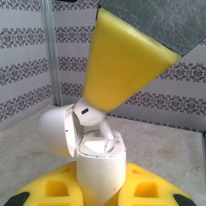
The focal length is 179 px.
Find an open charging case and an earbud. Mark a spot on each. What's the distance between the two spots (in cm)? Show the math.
Open charging case: at (100, 172), depth: about 7.4 cm
Earbud: at (89, 113), depth: about 8.8 cm
Difference in the image plane: about 2.5 cm
Depth difference = 8.8 - 7.4 = 1.4 cm
Total distance = sqrt(difference in the image plane^2 + depth difference^2) = sqrt(2.5^2 + 1.4^2) = 2.9 cm
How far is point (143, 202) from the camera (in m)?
0.067
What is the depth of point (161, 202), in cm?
6.6
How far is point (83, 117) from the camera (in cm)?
8.9
